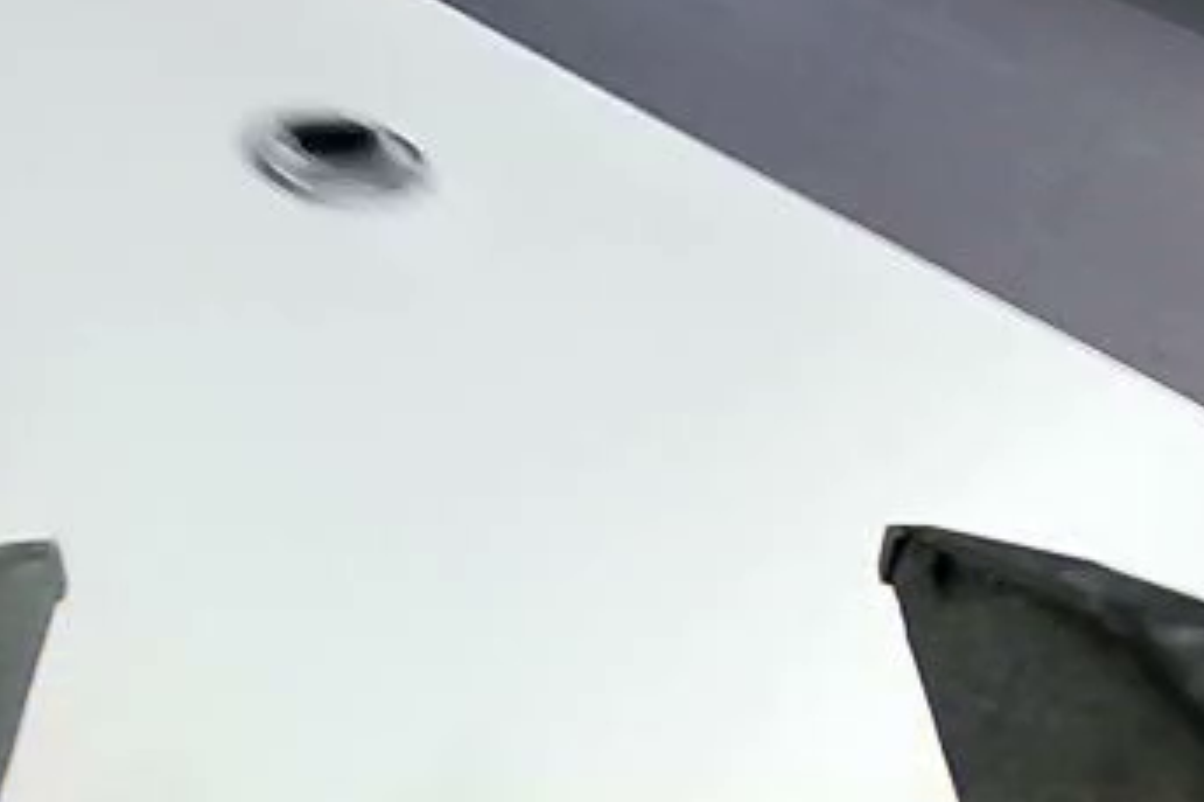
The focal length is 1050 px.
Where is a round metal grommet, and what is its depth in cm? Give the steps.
Location: (323, 155)
Edge pixels: (250, 157), (421, 157)
Span in the image = 421 - 250 = 171 px
Actual span ≈ 5.3 cm
Depth = focal length · actual span / span in the image = 1050 · 5.3 / 171 = 32.5 cm
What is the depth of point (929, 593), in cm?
9.3
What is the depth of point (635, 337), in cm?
29.5
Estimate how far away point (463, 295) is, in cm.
29.4
